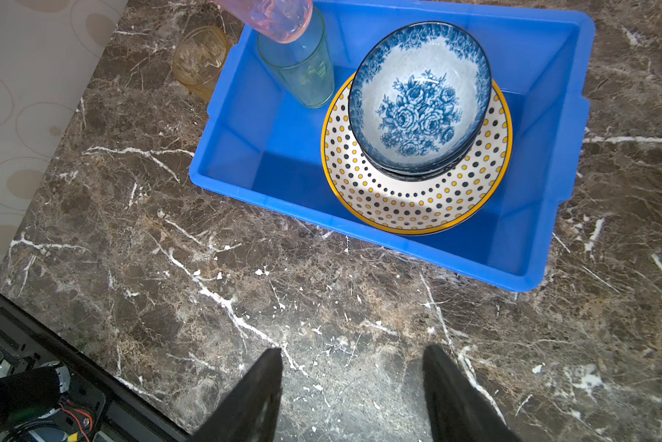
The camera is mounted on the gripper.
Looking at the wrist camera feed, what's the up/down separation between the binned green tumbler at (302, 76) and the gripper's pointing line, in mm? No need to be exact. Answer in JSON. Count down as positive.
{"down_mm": -96}

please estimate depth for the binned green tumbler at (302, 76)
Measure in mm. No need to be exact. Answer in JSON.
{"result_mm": 293}

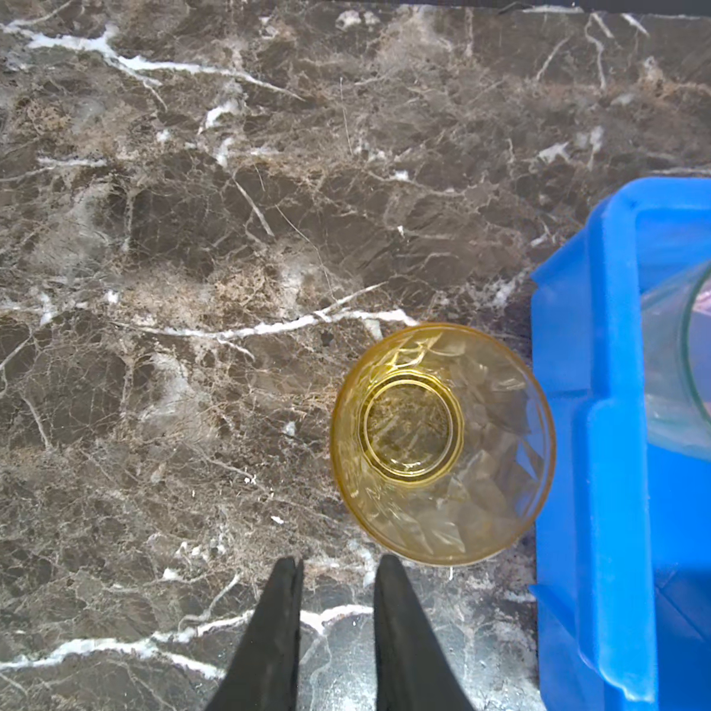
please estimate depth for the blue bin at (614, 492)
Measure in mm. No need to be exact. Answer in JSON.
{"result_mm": 137}

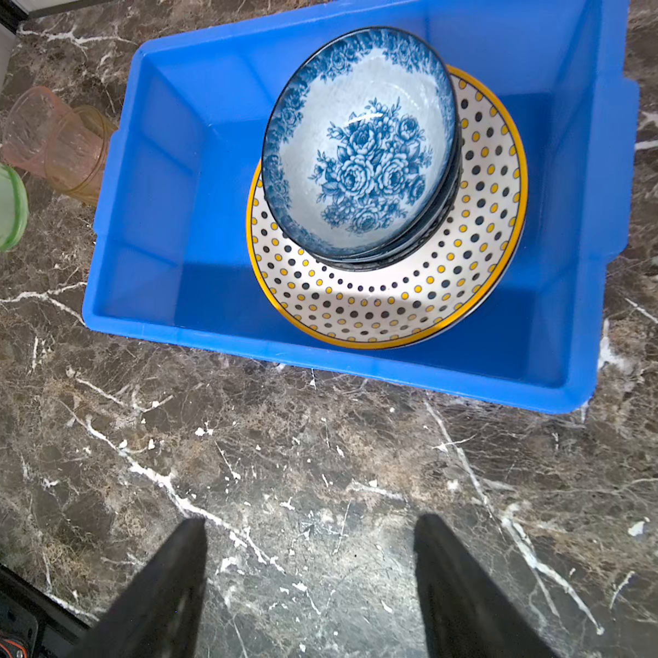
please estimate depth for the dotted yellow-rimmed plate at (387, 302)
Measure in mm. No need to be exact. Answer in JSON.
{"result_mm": 282}

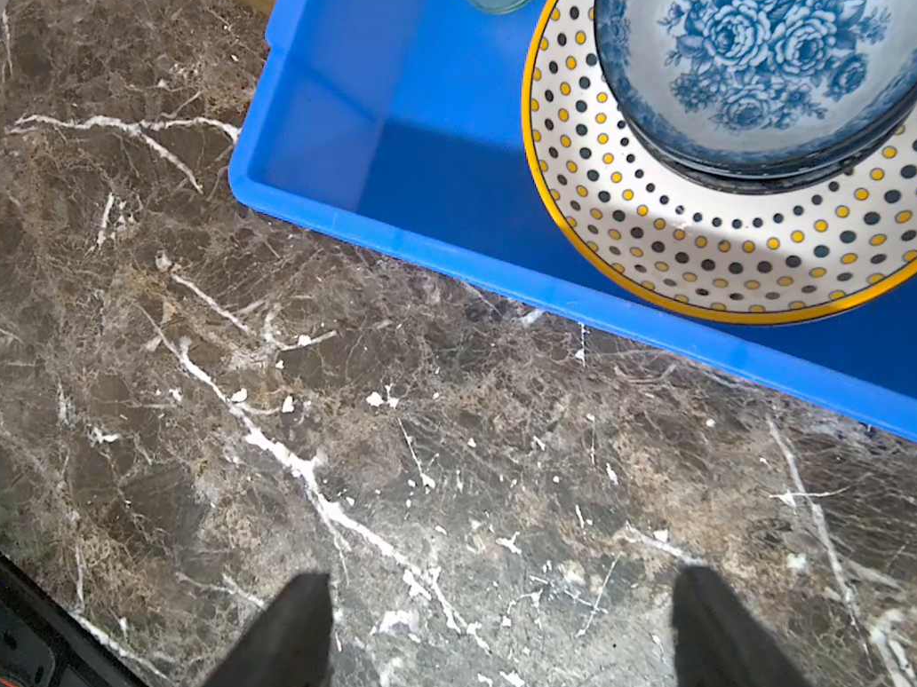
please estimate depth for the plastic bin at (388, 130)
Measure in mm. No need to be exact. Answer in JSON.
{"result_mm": 387}

